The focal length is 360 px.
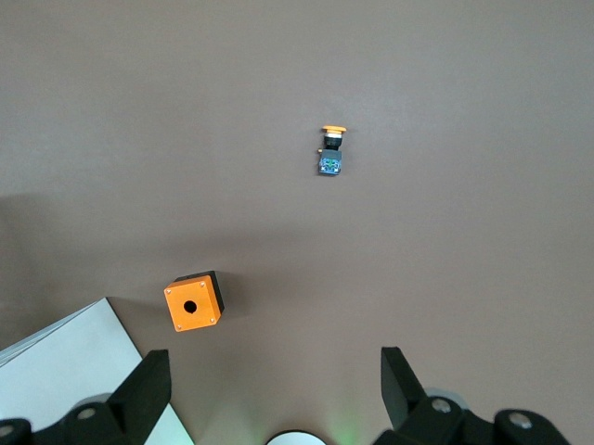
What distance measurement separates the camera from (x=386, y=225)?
0.626m

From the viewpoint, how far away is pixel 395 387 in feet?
0.414

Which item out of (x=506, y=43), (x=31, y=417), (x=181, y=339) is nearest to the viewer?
(x=31, y=417)

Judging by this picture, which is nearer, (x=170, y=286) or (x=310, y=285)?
(x=170, y=286)

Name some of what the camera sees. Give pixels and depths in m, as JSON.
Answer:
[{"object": "orange cube", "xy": [194, 304], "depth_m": 0.601}]

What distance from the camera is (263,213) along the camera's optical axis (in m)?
0.627

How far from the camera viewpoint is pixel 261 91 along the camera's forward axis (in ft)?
1.948

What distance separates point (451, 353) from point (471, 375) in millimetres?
60

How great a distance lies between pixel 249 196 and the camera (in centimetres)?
62.3

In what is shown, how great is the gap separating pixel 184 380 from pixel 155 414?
24.28 inches

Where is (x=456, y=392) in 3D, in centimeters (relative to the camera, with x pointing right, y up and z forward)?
(29.8, -32.0, 67.5)

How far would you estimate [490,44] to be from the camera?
57.3 centimetres

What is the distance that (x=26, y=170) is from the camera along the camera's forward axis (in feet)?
2.043

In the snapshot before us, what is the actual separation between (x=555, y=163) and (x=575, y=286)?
0.737 feet

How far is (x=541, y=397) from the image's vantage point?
67.3 centimetres

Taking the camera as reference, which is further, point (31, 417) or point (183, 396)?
point (183, 396)

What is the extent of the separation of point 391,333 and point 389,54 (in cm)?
48.4

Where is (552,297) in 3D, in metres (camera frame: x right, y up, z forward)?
(0.456, -0.132, 0.640)
